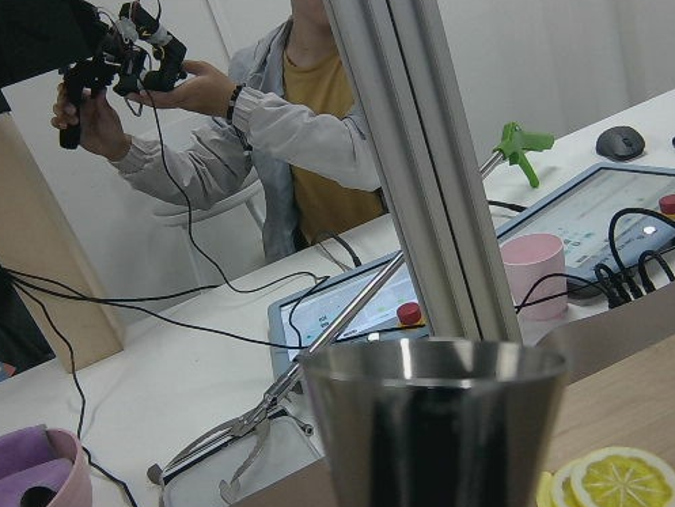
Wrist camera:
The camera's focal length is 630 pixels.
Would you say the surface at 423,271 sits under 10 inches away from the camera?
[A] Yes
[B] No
B
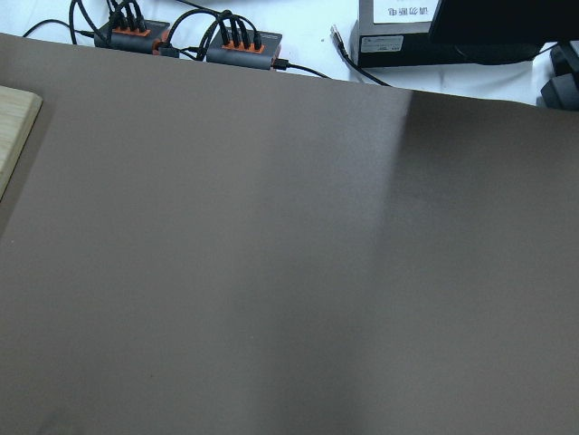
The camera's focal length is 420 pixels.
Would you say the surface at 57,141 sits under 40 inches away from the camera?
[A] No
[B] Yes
B
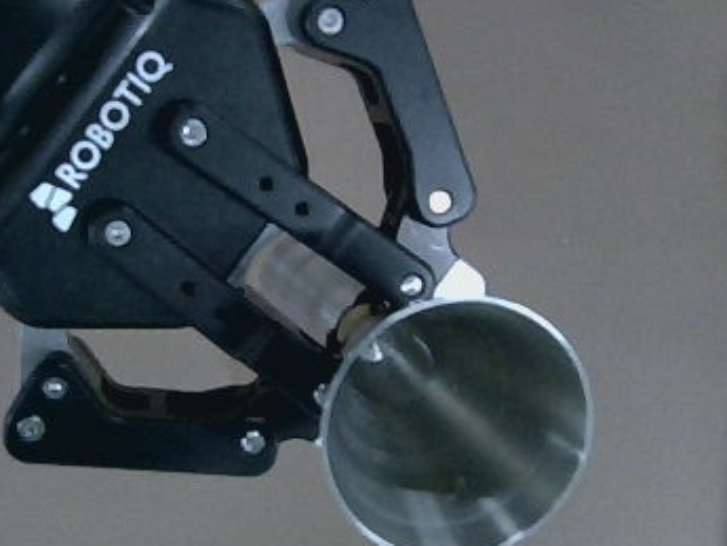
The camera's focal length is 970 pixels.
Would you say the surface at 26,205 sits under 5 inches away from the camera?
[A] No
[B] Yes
A
